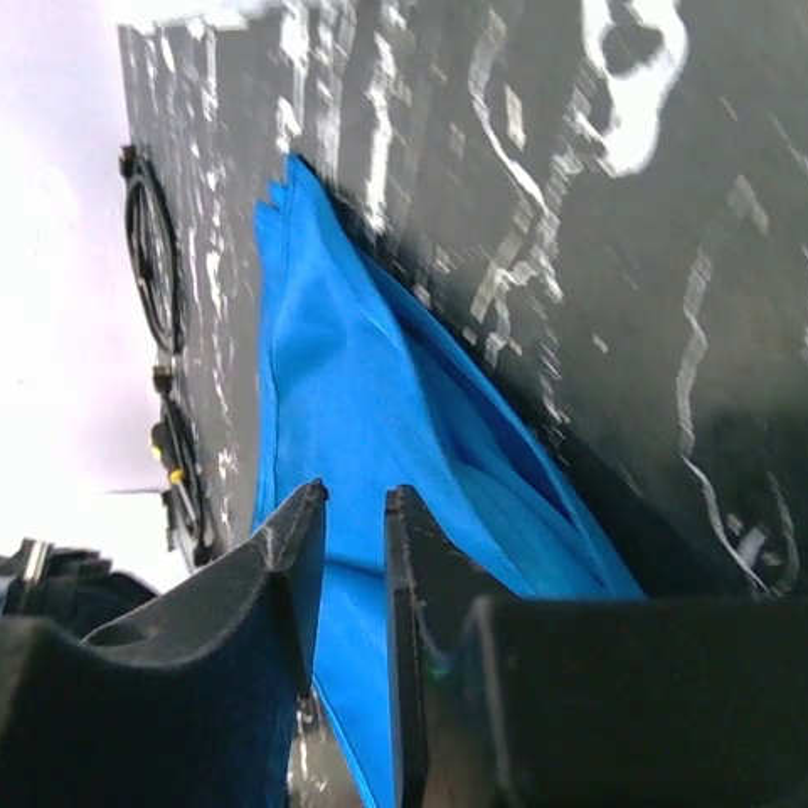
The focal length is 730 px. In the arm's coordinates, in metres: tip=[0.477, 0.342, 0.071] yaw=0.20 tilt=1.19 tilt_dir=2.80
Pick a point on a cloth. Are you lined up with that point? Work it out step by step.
Cloth: pixel (384, 413)
Going straight down, the gripper lands at: (540, 455)
Error right in the picture ~ -0.073 m
Error up in the picture ~ -0.015 m, after correcting for the viewing angle (in raw pixels, the point is above the landing spot)
Picture right, in the arm's axes = (cos(yaw), sin(yaw)) = (cos(0.20), sin(0.20)) = (0.980, 0.199)
Picture up, in the arm's axes = (-sin(yaw), cos(yaw)) = (-0.199, 0.980)
Move = error right * picture right + error up * picture up = -0.073 * (0.980, 0.199) + (-0.015) * (-0.199, 0.980) = (-0.069, -0.029) m
Target = tip + move = (0.477, 0.342) + (-0.069, -0.029) = (0.408, 0.313) m
Distance to move = sqrt((-0.069)**2 + (-0.029)**2) = 0.075 m
Lined up (within 0.02 m)? 0.075 >= 0.02, so no
